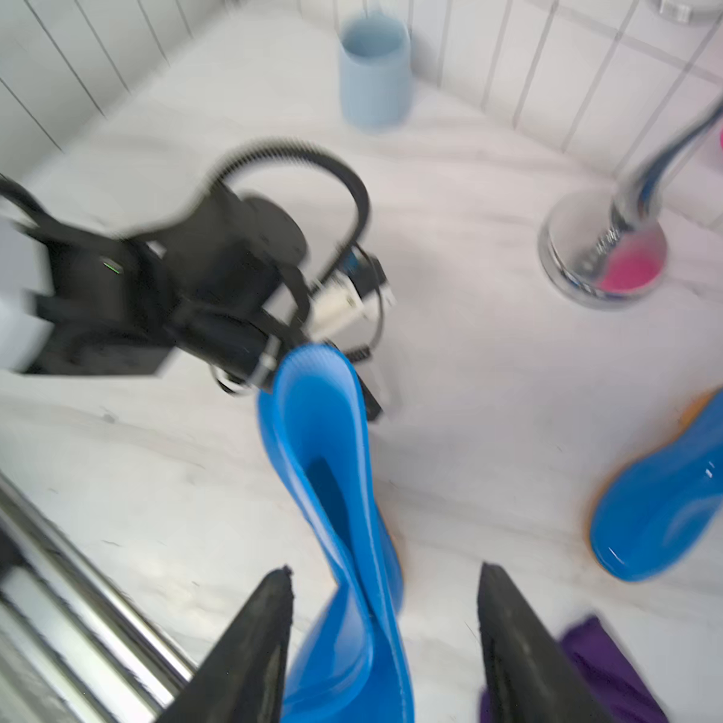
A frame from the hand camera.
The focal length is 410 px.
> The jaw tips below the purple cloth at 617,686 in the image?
no
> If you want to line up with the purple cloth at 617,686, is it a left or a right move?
right
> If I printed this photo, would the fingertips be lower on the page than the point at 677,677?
no
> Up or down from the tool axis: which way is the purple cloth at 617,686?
down
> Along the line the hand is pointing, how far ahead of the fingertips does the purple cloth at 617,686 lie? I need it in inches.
5.2 inches
